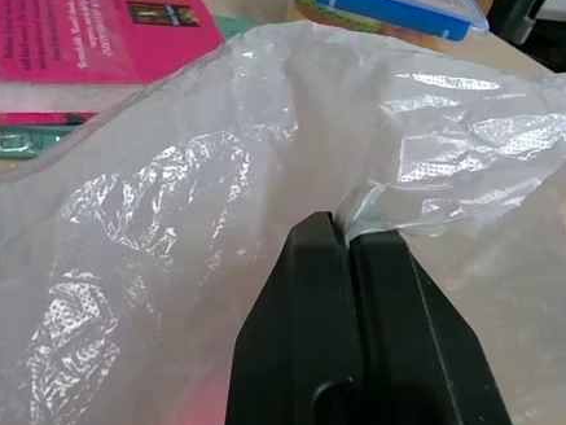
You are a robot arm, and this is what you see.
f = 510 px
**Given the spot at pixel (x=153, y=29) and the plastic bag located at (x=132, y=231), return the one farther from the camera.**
the spot at pixel (x=153, y=29)

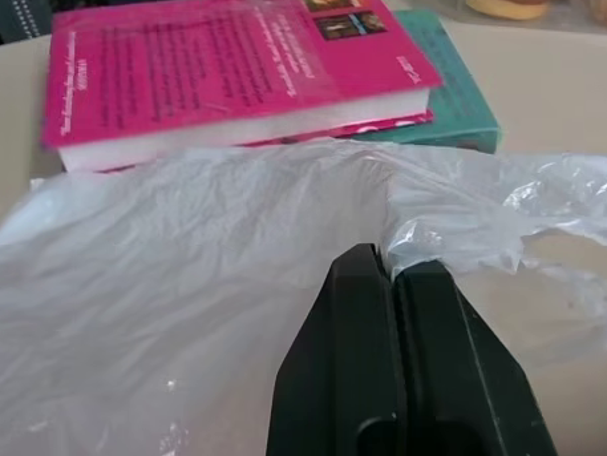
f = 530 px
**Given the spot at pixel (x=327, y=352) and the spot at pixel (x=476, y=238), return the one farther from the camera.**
the spot at pixel (x=476, y=238)

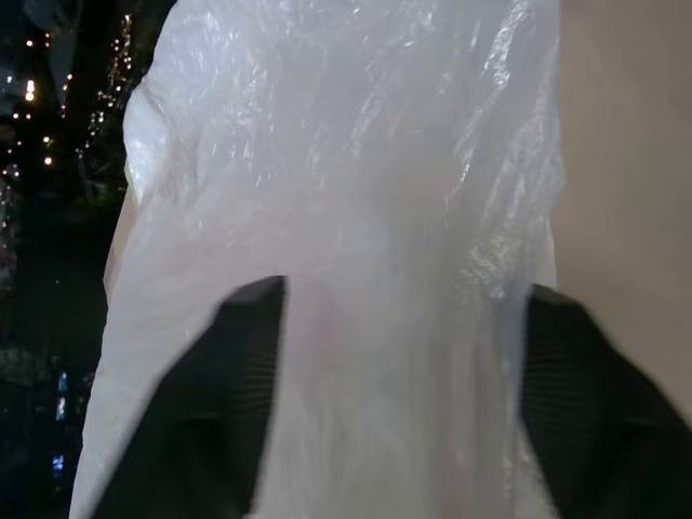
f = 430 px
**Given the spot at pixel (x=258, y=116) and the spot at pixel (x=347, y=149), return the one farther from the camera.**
the spot at pixel (x=258, y=116)

